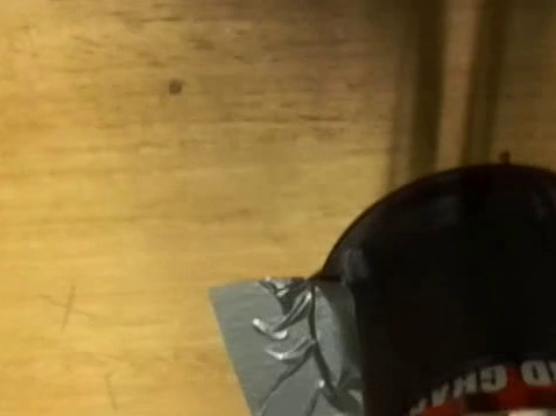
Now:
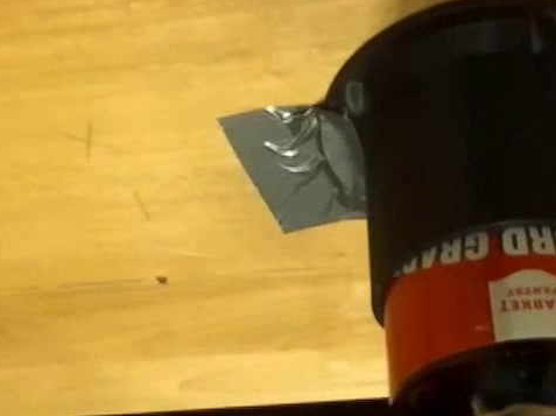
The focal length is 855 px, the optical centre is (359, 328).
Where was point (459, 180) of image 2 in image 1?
[469, 319]
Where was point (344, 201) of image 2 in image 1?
[330, 396]
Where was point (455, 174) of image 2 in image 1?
[464, 314]
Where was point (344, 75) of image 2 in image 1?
[343, 243]
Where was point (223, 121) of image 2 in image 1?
[213, 292]
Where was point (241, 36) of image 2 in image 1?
[246, 193]
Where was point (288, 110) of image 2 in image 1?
[283, 281]
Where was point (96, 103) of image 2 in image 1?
[85, 260]
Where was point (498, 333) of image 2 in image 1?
out of view
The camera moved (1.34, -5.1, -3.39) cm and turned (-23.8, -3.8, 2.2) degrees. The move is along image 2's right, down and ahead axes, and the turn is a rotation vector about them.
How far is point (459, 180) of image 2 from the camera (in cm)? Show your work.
Match in image 1: (469, 319)
Lens distortion: small
Corrected for the turn = (469, 319) rotated by (23.8, 3.8, -2.2) degrees = (534, -69)
Parallax in y = -69 - 180 = -249 px
Pixels from centre = -69 - 328 = -397 px
Depth = (focal length * move down - pixels from centre * move ahead) / parallax = (855 * (-5.1) - (-397) * (-3.39)) / (-249) = (-4360.5 - 1345.83) / (-249) = -5706.33 / (-249) = 22.9 cm
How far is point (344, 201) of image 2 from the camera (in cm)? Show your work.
Match in image 1: (330, 396)
Lens distortion: small
Corrected for the turn = (330, 396) rotated by (23.8, 3.8, -2.2) degrees = (383, 29)
Parallax in y = 29 - 201 = -172 px
Pixels from centre = 29 - 328 = -299 px
Depth = (focal length * move down - pixels from centre * move ahead) / parallax = (855 * (-5.1) - (-299) * (-3.39)) / (-172) = (-4360.5 - 1013.61) / (-172) = -5374.11 / (-172) = 31.2 cm
